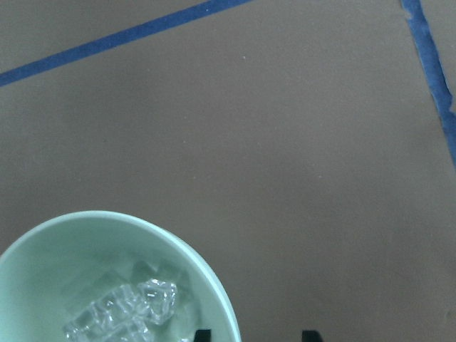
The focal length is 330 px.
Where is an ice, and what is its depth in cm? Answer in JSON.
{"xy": [155, 308], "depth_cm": 18.9}
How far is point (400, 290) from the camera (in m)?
0.170
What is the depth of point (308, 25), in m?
0.198
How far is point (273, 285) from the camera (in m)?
0.184
